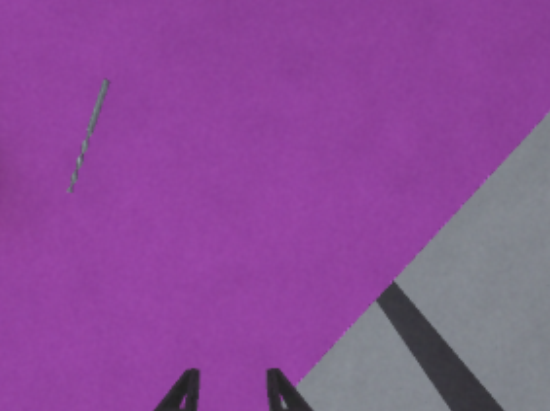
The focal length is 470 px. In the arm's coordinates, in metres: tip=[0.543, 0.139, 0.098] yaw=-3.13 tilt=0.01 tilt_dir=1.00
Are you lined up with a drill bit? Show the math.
Drill bit: at (88, 131)
Where the gripper would land: (232, 256)
Offset right in the picture ≈ -0.068 m
Offset up in the picture ≈ 0.065 m
Picture right, in the arm's axes = (cos(yaw), sin(yaw)) = (cos(-3.13), sin(-3.13)) = (-1.000, -0.012)
Picture up, in the arm's axes = (-sin(yaw), cos(yaw)) = (0.012, -1.000)
Move = offset right * picture right + offset up * picture up = -0.068 * (-1.000, -0.012) + 0.065 * (0.012, -1.000) = (0.069, -0.064) m
Goal = tip + move = (0.543, 0.139) + (0.069, -0.064) = (0.612, 0.075) m
Length of the move = sqrt(0.069^2 + (-0.064)^2) = 0.094 m
Lined up (within 0.02 m)? 0.094 >= 0.02, so no
